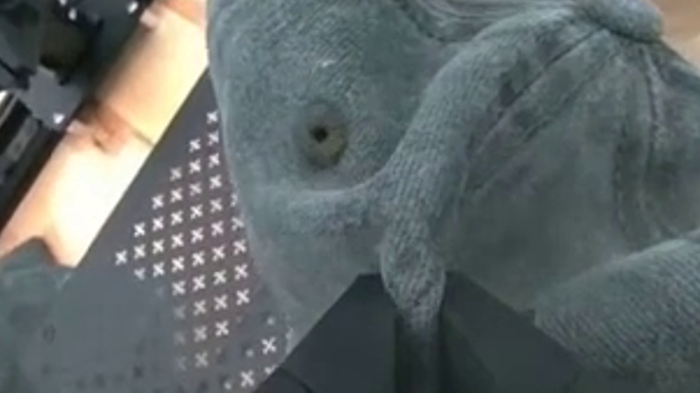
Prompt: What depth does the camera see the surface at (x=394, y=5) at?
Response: about 122 millimetres

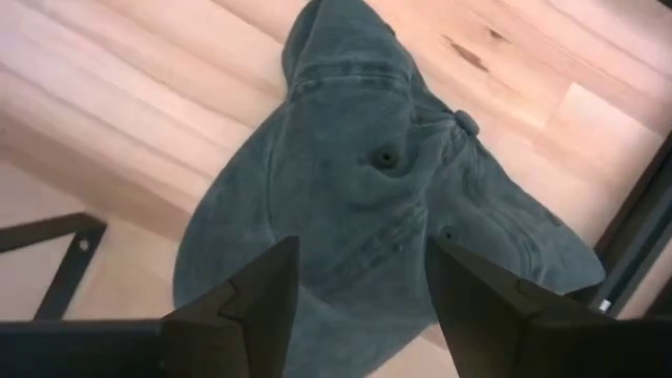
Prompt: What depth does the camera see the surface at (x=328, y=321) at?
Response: about 177 millimetres

